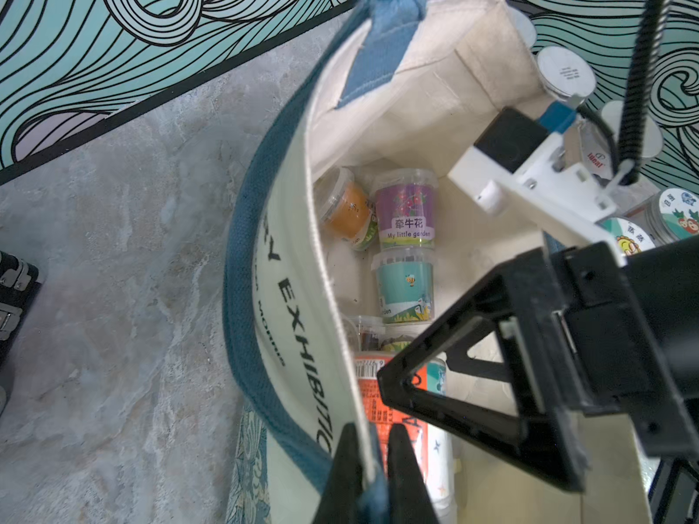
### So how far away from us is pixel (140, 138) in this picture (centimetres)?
approximately 37.7 centimetres

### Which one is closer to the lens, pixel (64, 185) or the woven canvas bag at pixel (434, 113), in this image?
the woven canvas bag at pixel (434, 113)

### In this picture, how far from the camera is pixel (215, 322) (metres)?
approximately 0.307 metres

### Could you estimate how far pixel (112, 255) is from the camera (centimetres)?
approximately 32.3 centimetres

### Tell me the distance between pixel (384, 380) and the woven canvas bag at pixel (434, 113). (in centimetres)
approximately 17.6 centimetres

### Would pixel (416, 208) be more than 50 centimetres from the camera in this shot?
nope

